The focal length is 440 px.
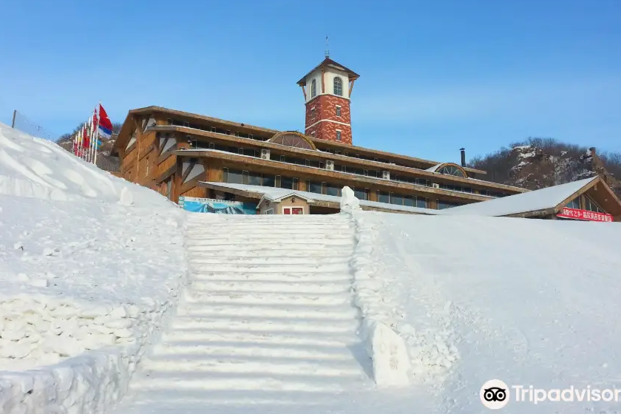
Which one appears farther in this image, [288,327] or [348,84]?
[348,84]

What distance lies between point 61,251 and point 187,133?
23.3m

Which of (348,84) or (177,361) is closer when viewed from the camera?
(177,361)

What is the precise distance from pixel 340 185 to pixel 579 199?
16220 millimetres

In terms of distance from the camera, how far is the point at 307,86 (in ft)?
157

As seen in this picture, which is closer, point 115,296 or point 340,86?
point 115,296

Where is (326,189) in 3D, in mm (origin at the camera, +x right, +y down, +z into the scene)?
(1242, -1352, 33988)

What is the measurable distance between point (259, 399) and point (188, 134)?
89.2ft

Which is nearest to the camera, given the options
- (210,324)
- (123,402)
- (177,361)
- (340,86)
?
(123,402)

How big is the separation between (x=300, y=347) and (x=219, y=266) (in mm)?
3875

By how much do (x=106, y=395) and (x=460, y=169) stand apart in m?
44.2

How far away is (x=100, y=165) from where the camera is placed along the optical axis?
42065 mm

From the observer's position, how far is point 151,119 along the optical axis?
112ft

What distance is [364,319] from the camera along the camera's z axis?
307 inches

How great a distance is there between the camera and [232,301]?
872 centimetres

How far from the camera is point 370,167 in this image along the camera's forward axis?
129 feet

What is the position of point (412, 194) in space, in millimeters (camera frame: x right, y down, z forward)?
(8912, -1072, 38279)

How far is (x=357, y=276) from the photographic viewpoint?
30.9ft

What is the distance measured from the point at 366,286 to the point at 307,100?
40.5 metres

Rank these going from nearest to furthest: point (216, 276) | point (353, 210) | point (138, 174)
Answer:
1. point (216, 276)
2. point (353, 210)
3. point (138, 174)

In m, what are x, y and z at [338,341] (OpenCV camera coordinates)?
(0.47, 2.27, 7.39)

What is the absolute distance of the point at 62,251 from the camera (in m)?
8.28

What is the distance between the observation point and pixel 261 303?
867cm
